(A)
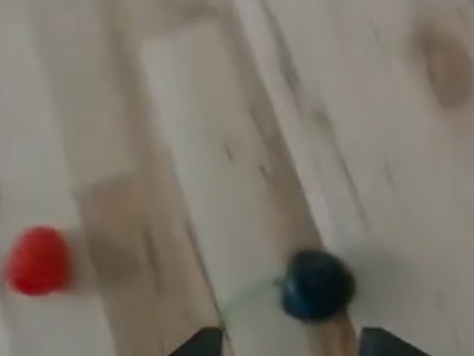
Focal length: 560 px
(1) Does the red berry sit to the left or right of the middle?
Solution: left
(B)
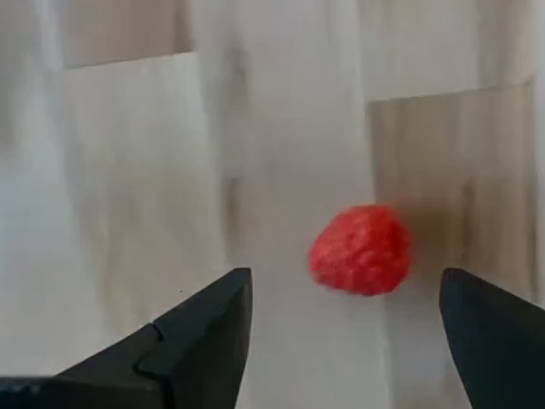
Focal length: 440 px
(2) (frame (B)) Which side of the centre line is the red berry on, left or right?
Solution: right
